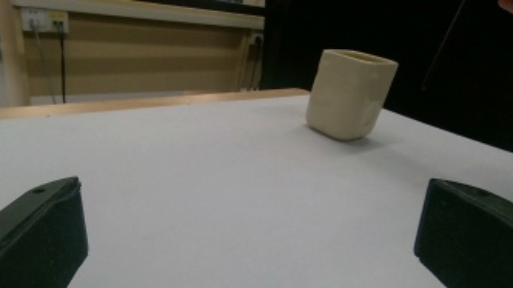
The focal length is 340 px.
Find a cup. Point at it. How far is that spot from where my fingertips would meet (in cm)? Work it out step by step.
Where the fingertips would meet: pixel (244, 207), depth ≈ 11.4 cm
Cup: pixel (355, 74), depth ≈ 42.1 cm
Forward = object depth - fingertip depth = 42.1 - 11.4 = 30.7 cm
Right of the fingertips ≈ 16.7 cm
Down from the fingertips ≈ -14.7 cm
Straight-line distance = √(forward² + right² + down²) = √(30.7² + 16.7² + (-14.7)²) = 37.9 cm
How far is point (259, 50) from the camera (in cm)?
190.6
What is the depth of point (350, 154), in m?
0.429
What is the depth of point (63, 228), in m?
0.079
